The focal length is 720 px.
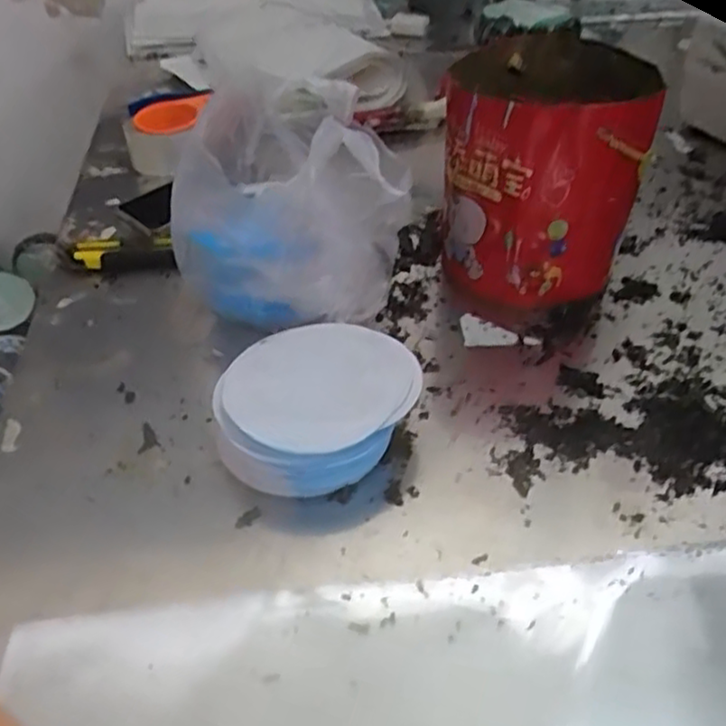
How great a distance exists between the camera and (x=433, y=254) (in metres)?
0.69

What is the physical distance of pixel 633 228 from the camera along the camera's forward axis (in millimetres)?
707

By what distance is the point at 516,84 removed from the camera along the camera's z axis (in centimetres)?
65.9

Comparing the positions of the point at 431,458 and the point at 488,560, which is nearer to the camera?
the point at 488,560

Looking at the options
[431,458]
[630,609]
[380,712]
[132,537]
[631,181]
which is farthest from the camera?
[631,181]

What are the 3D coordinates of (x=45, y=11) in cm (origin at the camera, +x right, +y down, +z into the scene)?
(-59.1, -65.5, 134.1)

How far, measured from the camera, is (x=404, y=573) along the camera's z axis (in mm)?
437

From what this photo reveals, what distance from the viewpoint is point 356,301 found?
609mm

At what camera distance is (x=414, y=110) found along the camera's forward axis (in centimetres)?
90.8

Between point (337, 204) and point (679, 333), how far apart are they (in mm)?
315

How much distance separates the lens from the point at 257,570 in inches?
17.36

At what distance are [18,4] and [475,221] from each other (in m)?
1.17

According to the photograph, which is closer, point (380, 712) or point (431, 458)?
point (380, 712)

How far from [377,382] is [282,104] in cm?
23.6

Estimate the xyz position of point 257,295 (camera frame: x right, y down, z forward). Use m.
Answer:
(-0.085, -0.054, 0.579)

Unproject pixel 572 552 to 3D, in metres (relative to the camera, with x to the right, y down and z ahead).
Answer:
(0.130, 0.117, 0.445)

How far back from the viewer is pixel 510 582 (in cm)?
43.0

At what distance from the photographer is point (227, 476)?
497mm

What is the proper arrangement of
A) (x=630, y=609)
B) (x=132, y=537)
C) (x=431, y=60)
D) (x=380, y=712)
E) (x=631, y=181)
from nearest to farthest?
(x=380, y=712)
(x=630, y=609)
(x=132, y=537)
(x=631, y=181)
(x=431, y=60)

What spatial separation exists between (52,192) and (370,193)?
1376 mm

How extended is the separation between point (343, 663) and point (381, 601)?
41 millimetres

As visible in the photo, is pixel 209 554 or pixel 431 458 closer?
pixel 209 554

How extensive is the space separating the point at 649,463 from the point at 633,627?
0.437ft
